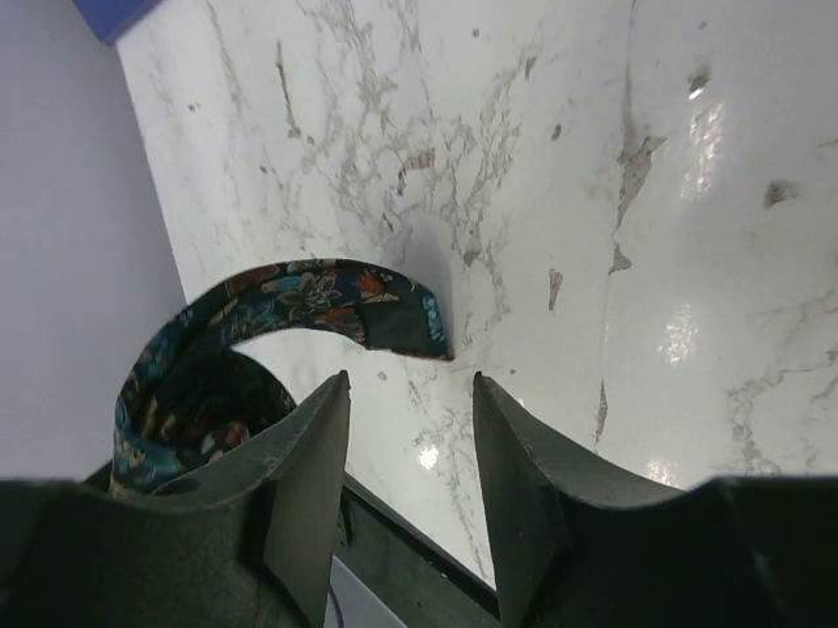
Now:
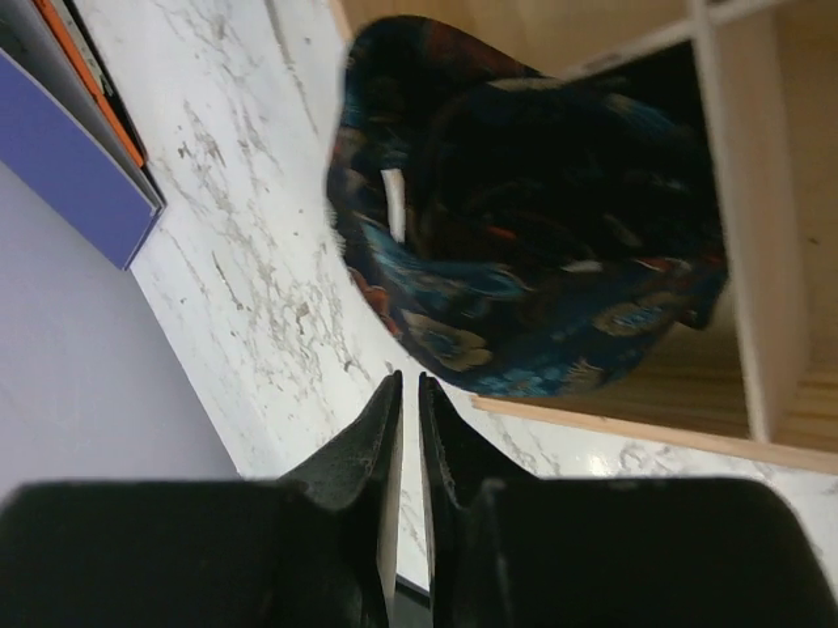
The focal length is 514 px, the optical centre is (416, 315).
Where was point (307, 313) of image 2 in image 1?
[426, 166]
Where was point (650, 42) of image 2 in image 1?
out of view
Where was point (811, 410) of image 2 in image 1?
out of view
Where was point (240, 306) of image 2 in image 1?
[295, 133]
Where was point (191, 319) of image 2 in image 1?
[197, 137]
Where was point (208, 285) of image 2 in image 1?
[249, 92]
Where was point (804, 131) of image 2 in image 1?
out of view
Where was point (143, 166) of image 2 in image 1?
out of view
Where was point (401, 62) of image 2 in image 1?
out of view
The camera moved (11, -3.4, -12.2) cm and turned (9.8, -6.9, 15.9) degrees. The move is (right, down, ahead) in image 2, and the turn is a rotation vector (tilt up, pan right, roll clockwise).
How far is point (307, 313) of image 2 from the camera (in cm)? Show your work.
In image 1: (426, 166)
Lens distortion: small
With the camera's turn undone = (426, 166) rotated by (-9.8, 6.9, -15.9) degrees = (458, 251)
Parallax in x = 458 - 307 = 151 px
Pixels from centre = 458 - 416 = 42 px
Depth = (focal length * move right - pixels from centre * move ahead) / parallax = (514 * 11 - 42 * (-12.2)) / 151 = (5654 - (-512.4)) / 151 = 6166.4 / 151 = 40.8 cm
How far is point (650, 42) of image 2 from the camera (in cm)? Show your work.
In image 1: out of view, so can't triangulate
Depth ~ 11.5 cm
